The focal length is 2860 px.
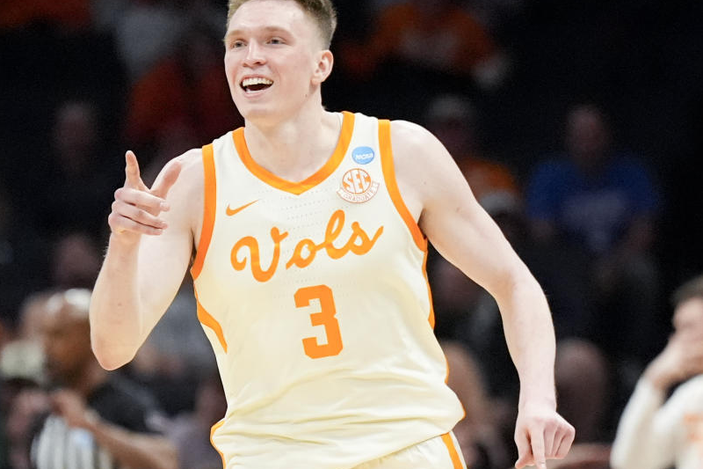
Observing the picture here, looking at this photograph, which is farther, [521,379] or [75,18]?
[75,18]

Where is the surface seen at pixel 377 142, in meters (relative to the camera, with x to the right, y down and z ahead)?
(0.07, -0.26, 8.03)

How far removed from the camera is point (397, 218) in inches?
305

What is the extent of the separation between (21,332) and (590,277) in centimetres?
367

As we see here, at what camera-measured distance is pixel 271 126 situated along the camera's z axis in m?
7.95

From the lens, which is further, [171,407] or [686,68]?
[686,68]

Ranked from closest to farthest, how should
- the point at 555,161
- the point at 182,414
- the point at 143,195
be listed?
the point at 143,195, the point at 182,414, the point at 555,161

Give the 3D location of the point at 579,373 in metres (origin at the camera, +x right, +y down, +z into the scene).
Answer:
(1.29, 0.79, 16.19)

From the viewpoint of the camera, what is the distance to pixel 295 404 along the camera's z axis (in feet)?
24.5

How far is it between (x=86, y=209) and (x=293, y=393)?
13386mm

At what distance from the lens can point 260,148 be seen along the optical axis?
806 centimetres

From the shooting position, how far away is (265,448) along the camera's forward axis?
7482mm

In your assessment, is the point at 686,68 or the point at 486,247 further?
the point at 686,68

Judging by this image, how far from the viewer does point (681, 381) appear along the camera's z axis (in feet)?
60.2

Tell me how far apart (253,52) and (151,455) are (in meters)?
4.68

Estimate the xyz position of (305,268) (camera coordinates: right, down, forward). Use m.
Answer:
(-0.12, 0.09, 7.57)

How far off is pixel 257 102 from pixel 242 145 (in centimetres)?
35

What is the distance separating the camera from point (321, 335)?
750 cm

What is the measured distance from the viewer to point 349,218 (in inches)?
303

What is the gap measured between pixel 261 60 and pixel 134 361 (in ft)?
32.9

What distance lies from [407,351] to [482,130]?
14080 mm

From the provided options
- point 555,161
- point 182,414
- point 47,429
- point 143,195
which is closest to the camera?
point 143,195

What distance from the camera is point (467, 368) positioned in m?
15.1
